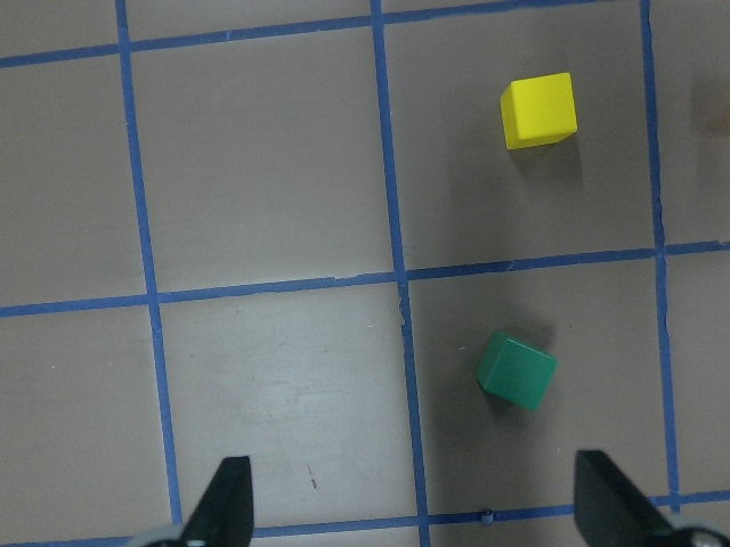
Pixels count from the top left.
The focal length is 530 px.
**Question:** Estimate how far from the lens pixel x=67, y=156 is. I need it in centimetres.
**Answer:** 50.1 cm

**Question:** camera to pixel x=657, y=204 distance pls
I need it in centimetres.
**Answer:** 48.8 cm

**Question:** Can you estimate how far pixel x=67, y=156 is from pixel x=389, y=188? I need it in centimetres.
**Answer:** 30.7 cm

